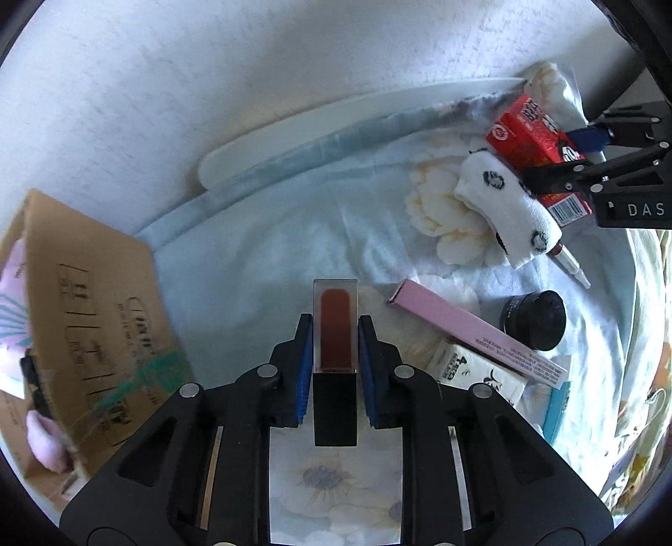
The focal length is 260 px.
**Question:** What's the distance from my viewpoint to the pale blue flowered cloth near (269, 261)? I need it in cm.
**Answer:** 15.2 cm

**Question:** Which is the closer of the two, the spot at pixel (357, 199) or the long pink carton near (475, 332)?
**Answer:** the long pink carton near (475, 332)

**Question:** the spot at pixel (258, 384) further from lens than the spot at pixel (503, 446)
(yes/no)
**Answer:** yes

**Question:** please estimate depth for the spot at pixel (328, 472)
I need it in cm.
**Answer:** 12.6 cm

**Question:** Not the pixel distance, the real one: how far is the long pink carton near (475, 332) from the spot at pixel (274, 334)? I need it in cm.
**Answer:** 12.0 cm

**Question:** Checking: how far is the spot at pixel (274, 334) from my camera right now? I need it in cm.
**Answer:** 14.3 cm

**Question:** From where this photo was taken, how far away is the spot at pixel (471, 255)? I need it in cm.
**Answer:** 15.6 cm

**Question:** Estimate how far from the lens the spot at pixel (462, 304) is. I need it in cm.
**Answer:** 14.9 cm

